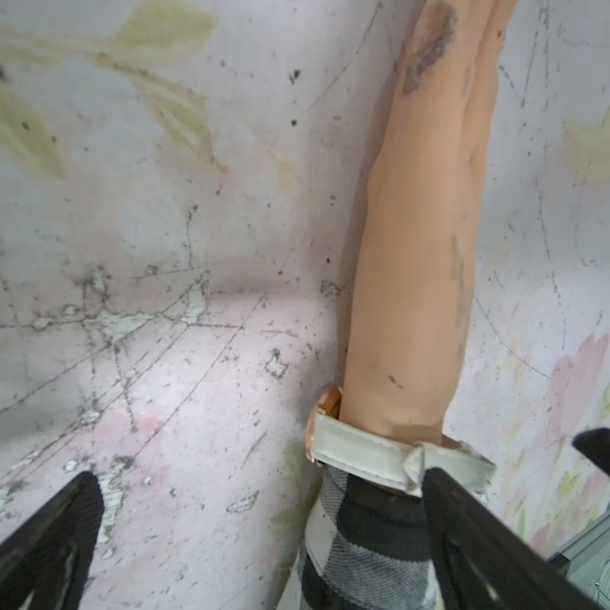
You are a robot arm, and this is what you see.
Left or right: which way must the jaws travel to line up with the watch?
right
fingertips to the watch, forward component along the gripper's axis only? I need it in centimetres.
approximately 2.5 centimeters
